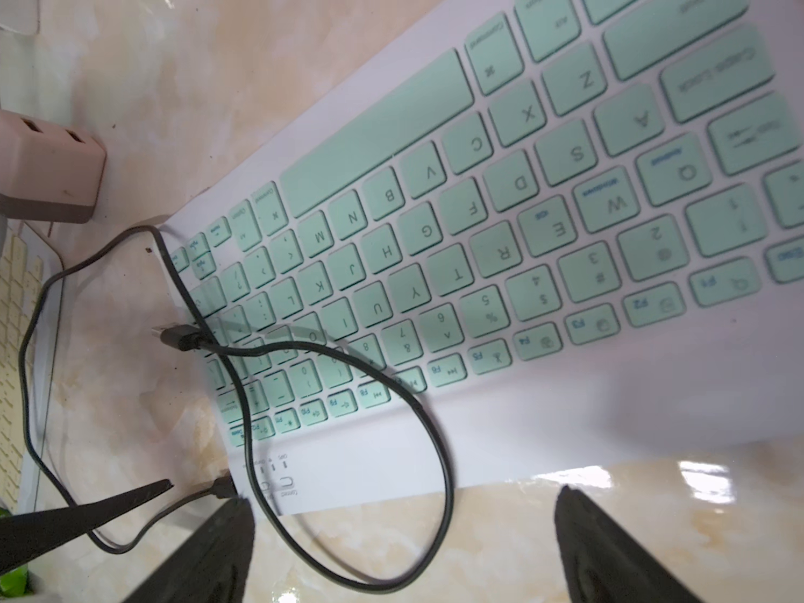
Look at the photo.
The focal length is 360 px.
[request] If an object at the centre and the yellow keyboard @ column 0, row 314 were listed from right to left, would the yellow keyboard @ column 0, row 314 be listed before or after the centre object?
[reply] After
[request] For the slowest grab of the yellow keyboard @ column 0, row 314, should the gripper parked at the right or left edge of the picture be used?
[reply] Right
